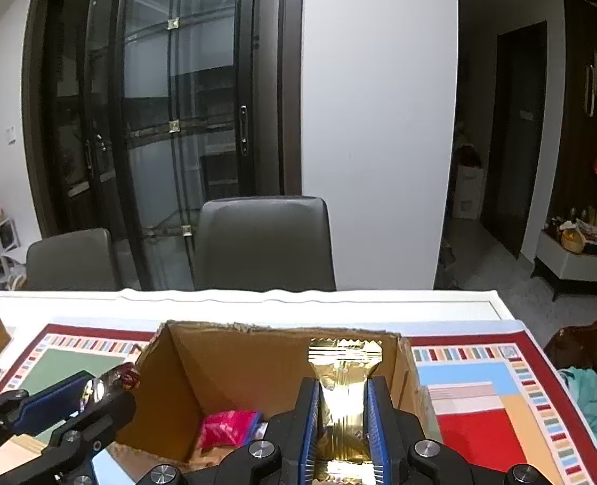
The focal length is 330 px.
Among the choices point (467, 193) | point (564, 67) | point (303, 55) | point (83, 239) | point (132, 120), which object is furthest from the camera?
point (467, 193)

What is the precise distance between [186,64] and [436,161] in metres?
1.153

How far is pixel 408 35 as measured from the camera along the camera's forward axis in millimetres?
1026

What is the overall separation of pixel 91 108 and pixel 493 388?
1919mm

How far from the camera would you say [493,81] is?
2.588 m

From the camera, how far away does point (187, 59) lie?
1252mm

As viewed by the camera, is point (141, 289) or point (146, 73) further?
point (141, 289)

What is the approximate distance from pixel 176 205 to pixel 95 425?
1.538m

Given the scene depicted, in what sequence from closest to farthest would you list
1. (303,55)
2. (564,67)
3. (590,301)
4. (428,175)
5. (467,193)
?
(303,55)
(428,175)
(564,67)
(590,301)
(467,193)

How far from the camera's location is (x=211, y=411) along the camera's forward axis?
0.346 meters

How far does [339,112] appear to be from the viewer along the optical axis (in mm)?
1181

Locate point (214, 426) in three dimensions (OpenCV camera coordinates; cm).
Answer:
(-9.4, 18.7, 29.9)

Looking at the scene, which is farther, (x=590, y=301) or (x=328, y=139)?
(x=590, y=301)

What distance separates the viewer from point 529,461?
241 millimetres

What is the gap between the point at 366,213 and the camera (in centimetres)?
132.0

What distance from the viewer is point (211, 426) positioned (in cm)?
30.2

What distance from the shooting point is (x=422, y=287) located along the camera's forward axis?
141.8 cm

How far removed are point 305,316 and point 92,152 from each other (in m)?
1.577

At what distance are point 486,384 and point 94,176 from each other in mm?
1886

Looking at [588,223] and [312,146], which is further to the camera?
[588,223]

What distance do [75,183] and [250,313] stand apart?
1.948 m

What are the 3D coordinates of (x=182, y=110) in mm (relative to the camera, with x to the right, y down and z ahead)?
(-531, -607, 1344)

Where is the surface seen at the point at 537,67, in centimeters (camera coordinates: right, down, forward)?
(181.7, -154.3, 187.8)
